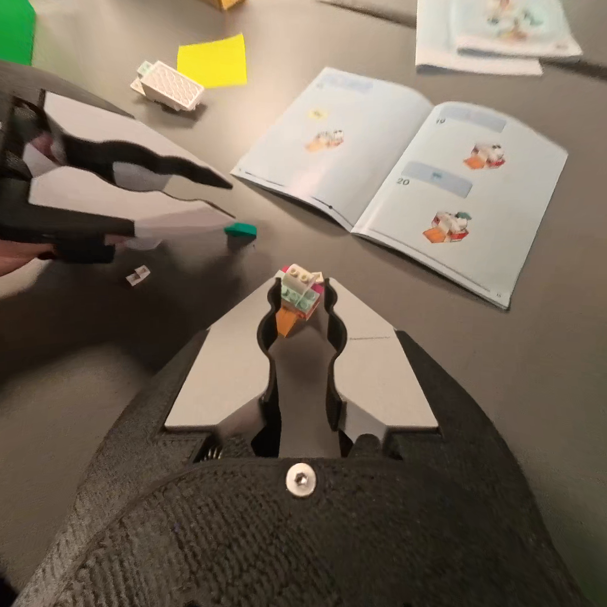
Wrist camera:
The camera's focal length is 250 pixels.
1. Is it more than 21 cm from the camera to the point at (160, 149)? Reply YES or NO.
NO
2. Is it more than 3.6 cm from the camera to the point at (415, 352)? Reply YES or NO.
YES
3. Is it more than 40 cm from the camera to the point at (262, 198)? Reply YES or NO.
NO
